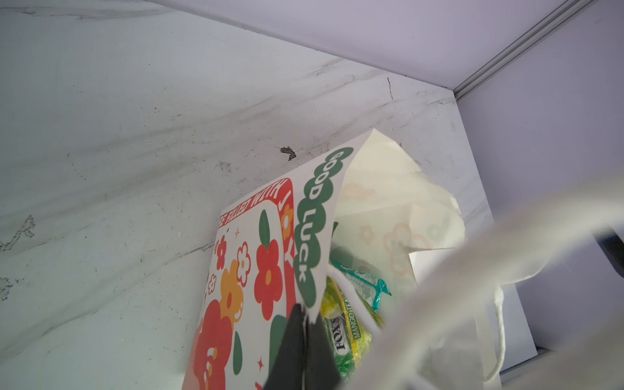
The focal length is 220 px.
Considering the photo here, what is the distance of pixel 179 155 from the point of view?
1.169ft

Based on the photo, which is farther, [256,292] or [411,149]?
[411,149]

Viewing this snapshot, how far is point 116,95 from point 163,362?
371 millimetres

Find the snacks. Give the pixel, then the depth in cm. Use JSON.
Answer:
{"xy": [341, 334], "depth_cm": 17.3}

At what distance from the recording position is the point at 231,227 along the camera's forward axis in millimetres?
231

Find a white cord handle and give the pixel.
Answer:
(489, 242)

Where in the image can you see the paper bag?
[388,189]

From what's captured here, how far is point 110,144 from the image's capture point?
0.326m

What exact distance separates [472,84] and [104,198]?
97.4 cm

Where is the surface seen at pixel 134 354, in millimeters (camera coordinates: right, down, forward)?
(-211, 187, 269)

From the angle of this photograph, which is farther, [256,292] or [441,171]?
[441,171]

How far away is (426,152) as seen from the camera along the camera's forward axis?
1.912ft

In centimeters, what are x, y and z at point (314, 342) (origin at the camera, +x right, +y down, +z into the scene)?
(0.2, 4.6, 7.1)

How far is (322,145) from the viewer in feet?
1.530

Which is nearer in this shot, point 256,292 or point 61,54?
point 256,292

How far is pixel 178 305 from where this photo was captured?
0.298 metres

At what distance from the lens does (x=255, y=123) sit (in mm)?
423

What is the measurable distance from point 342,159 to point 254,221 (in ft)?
0.285

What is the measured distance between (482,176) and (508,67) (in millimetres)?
300

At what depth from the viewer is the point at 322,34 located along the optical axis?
1.757ft
